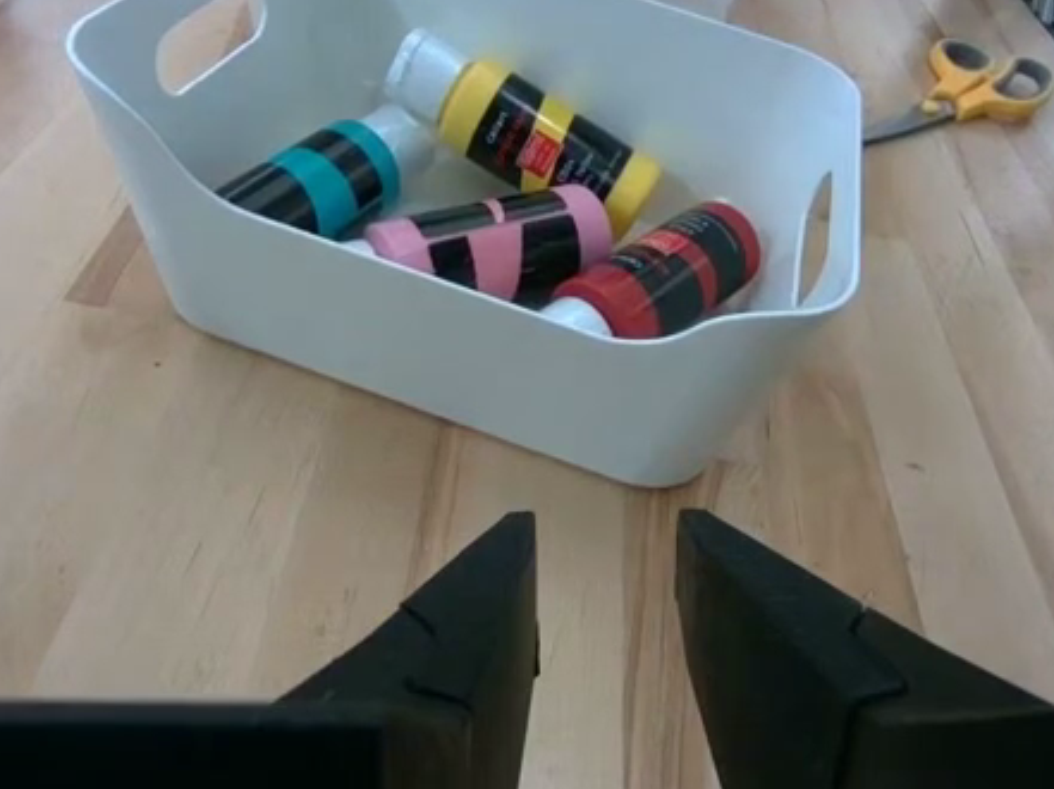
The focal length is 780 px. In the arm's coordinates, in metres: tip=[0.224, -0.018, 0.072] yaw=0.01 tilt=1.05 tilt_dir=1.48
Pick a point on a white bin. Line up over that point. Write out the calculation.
White bin: at (491, 326)
Spot straight below the gripper: (517, 732)
Error right in the image: about -0.016 m
Error up in the image: about 0.078 m
Image right, in the arm's axes = (cos(yaw), sin(yaw)) = (cos(0.01), sin(0.01)) = (1.000, 0.010)
Image up, in the arm's axes = (-sin(yaw), cos(yaw)) = (-0.010, 1.000)
Move = error right * image right + error up * image up = -0.016 * (1.000, 0.010) + 0.078 * (-0.010, 1.000) = (-0.017, 0.078) m
Target = tip + move = (0.224, -0.018) + (-0.017, 0.078) = (0.207, 0.060) m
Length of the move = sqrt((-0.017)^2 + 0.078^2) = 0.080 m
Lined up already (within 0.02 m)? 0.080 >= 0.02, so no
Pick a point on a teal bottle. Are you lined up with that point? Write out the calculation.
Teal bottle: at (316, 173)
Spot straight below the gripper: (517, 732)
Error right in the image: about -0.071 m
Error up in the image: about 0.151 m
Image right, in the arm's axes = (cos(yaw), sin(yaw)) = (cos(0.01), sin(0.01)) = (1.000, 0.010)
Image up, in the arm's axes = (-sin(yaw), cos(yaw)) = (-0.010, 1.000)
Move = error right * image right + error up * image up = -0.071 * (1.000, 0.010) + 0.151 * (-0.010, 1.000) = (-0.073, 0.150) m
Target = tip + move = (0.224, -0.018) + (-0.073, 0.150) = (0.151, 0.132) m
Length of the move = sqrt((-0.073)^2 + 0.150^2) = 0.167 m
Lined up (within 0.02 m)? 0.167 >= 0.02, so no
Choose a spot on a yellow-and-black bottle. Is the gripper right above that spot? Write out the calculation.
Yellow-and-black bottle: at (524, 130)
Spot straight below the gripper: (517, 732)
Error right in the image: about -0.008 m
Error up in the image: about 0.184 m
Image right, in the arm's axes = (cos(yaw), sin(yaw)) = (cos(0.01), sin(0.01)) = (1.000, 0.010)
Image up, in the arm's axes = (-sin(yaw), cos(yaw)) = (-0.010, 1.000)
Move = error right * image right + error up * image up = -0.008 * (1.000, 0.010) + 0.184 * (-0.010, 1.000) = (-0.010, 0.184) m
Target = tip + move = (0.224, -0.018) + (-0.010, 0.184) = (0.214, 0.166) m
Length of the move = sqrt((-0.010)^2 + 0.184^2) = 0.184 m
Lined up (within 0.02 m)? 0.184 >= 0.02, so no
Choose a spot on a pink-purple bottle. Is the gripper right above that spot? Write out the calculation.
Pink-purple bottle: at (491, 235)
Spot straight below the gripper: (517, 732)
Error right in the image: about -0.017 m
Error up in the image: about 0.129 m
Image right, in the arm's axes = (cos(yaw), sin(yaw)) = (cos(0.01), sin(0.01)) = (1.000, 0.010)
Image up, in the arm's axes = (-sin(yaw), cos(yaw)) = (-0.010, 1.000)
Move = error right * image right + error up * image up = -0.017 * (1.000, 0.010) + 0.129 * (-0.010, 1.000) = (-0.018, 0.129) m
Target = tip + move = (0.224, -0.018) + (-0.018, 0.129) = (0.206, 0.111) m
Length of the move = sqrt((-0.018)^2 + 0.129^2) = 0.130 m
Lined up (within 0.02 m)? 0.130 >= 0.02, so no
